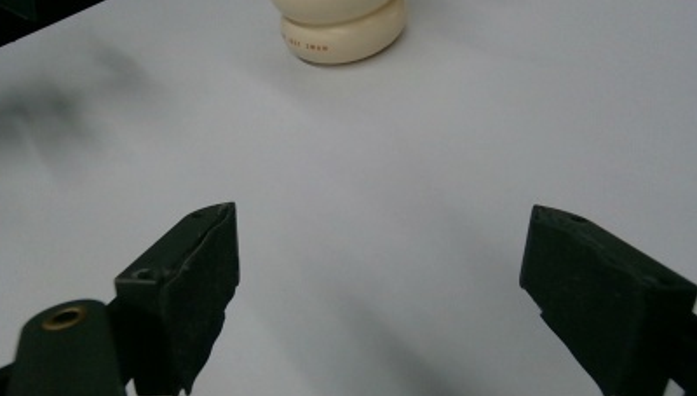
<question>I want to know how far the spot at column 394, row 271 is from the camera. Report lengths in centimetres.</question>
<answer>17.9</answer>
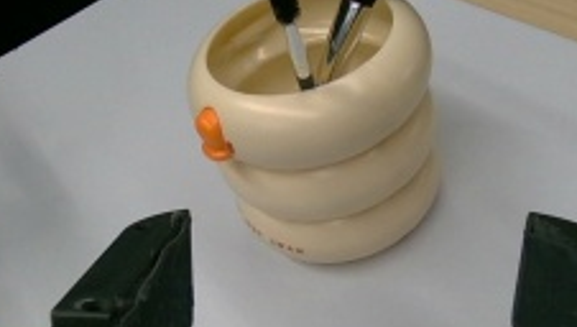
<question>I want to know how far the spot at column 39, row 318 is from the camera. Report lengths in centimetres.</question>
<answer>28.8</answer>
